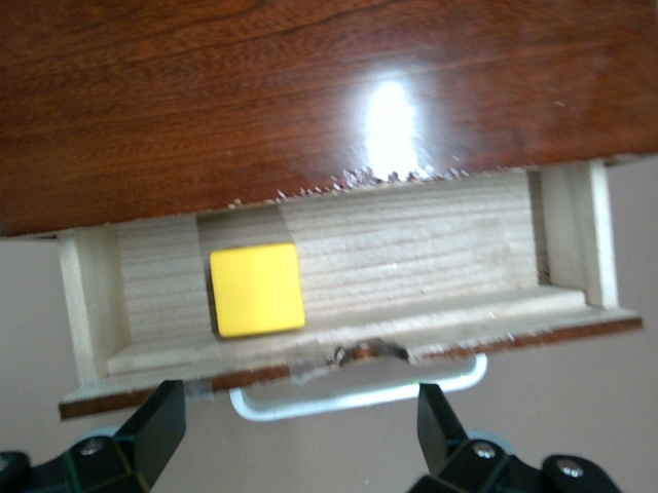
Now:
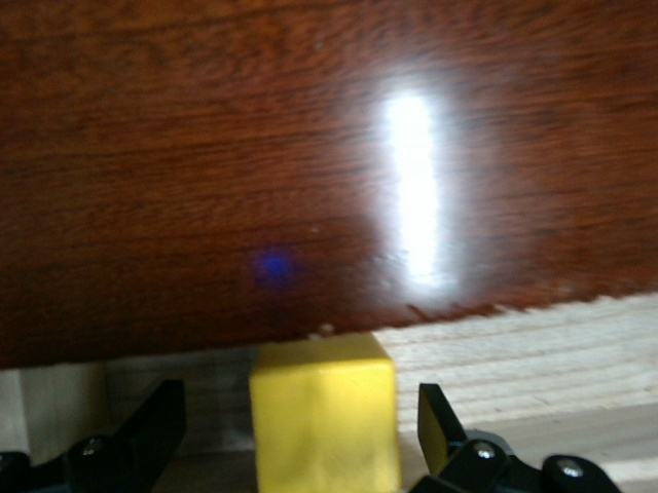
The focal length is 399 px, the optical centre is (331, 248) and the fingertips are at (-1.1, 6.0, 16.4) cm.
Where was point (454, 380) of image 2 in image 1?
[356, 279]
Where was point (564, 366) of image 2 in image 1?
[433, 267]
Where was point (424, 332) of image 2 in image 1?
[331, 245]
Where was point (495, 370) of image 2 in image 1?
[384, 271]
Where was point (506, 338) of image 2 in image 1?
[390, 249]
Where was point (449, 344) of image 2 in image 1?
[351, 254]
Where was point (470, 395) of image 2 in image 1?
[368, 289]
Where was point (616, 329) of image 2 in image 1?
[467, 240]
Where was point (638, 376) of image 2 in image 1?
[486, 272]
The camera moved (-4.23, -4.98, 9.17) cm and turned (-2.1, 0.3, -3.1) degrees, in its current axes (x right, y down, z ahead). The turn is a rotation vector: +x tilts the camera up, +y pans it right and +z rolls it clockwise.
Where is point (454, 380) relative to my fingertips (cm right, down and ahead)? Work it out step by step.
Same point in image 1: (356, 279)
Lens distortion: small
Corrected for the turn = (356, 279) rotated by (2.1, -0.3, 3.1) degrees = (353, 266)
Shift in y = 266 − 380 = -114 px
Pixels from centre = 266 − 248 = 18 px
Depth = (focal length × move down − pixels from centre × move ahead) ÷ shift = (399 × (-4.98) − 18 × 9.17) ÷ (-114) = (-1987.02 − 165.06) ÷ (-114) = -2152.08 ÷ (-114) = 18.9 cm
Right of the camera = (x − centre x) × depth ÷ focal length = (454 − 331) × 18.9 ÷ 399 = 5.8 cm
Down from the camera = (y − centre y) × depth ÷ focal length = (380 − 248) × 18.9 ÷ 399 = 6.3 cm
Offset = (right, down, depth) − fingertips = (5.8, 6.3, 18.9) − (-1.1, 6.0, 16.4) = (6.9, 0.3, 2.5) cm
Would the fingertips close on that exact spot? no
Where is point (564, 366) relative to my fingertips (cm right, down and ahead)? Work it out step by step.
Same point in image 1: (433, 267)
Lens distortion: small
Corrected for the turn = (433, 267) rotated by (2.1, -0.3, 3.1) degrees = (430, 258)
Shift in x = 430 − 564 = -134 px
Pixels from centre = 430 − 331 = 99 px
Depth = (focal length × move right − pixels from centre × move ahead) ÷ shift = (399 × (-4.23) − 99 × 9.17) ÷ (-134) = (-1687.77 − 907.83) ÷ (-134) = -2595.6 ÷ (-134) = 19.4 cm
Right of the camera ≈ 11.5 cm
Down from the camera ≈ 5.8 cm
Offset = (right, down, depth) − fingertips = (11.5, 5.8, 19.4) − (-1.1, 6.0, 16.4) = (12.6, -0.2, 3.0) cm
Would the fingertips close on that exact spot? no
